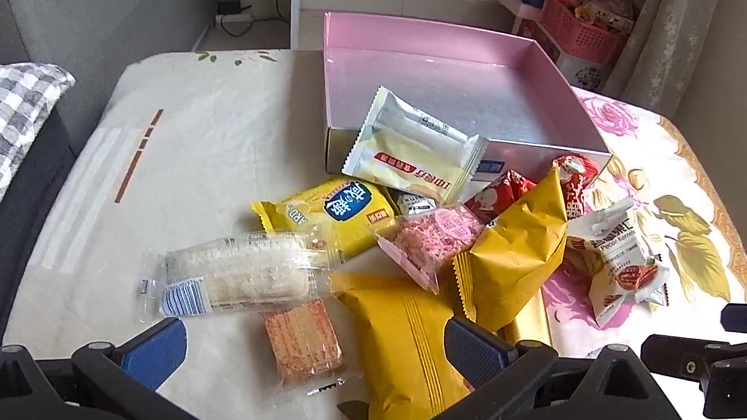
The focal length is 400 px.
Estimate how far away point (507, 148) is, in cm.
27.3
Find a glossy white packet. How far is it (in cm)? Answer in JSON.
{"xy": [418, 151], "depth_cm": 25.9}
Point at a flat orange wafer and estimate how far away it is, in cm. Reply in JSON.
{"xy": [302, 341], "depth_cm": 21.1}
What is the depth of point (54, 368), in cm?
7.9
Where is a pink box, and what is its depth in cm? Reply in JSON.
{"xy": [426, 38], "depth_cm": 39.5}
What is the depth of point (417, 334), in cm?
19.8
